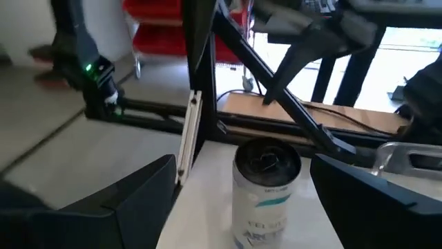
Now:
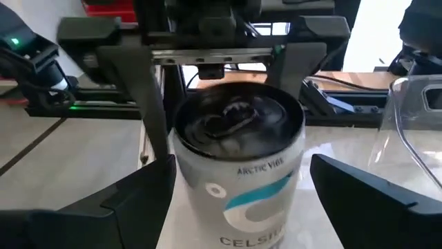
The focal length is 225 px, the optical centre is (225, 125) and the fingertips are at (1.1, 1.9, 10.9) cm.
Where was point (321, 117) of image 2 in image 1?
[325, 152]
